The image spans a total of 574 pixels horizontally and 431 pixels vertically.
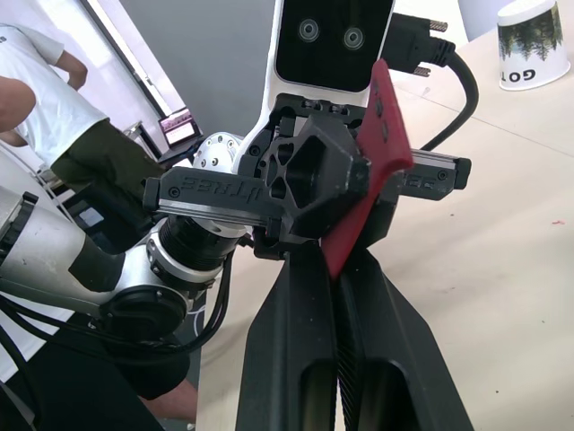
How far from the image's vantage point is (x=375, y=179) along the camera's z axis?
2.48 inches

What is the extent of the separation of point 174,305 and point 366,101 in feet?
0.711

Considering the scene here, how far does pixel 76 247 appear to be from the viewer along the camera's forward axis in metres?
0.266

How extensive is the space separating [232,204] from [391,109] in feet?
0.235

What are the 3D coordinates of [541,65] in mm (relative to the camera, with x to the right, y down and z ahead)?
(308, -179, 419)

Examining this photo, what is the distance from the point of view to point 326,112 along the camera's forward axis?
133 mm

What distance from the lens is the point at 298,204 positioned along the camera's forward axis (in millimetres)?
85

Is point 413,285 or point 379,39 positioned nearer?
point 379,39

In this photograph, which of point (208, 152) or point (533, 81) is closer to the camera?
point (208, 152)

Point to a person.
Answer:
[54, 100]

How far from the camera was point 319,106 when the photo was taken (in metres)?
0.138

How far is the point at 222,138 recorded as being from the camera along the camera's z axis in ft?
0.797

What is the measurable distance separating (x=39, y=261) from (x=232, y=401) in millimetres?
182

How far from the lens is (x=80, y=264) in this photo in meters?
0.264

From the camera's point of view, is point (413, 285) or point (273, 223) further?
point (413, 285)

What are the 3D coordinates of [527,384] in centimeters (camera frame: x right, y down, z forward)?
(13.8, 9.8, 19.8)

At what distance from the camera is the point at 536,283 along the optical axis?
0.793ft
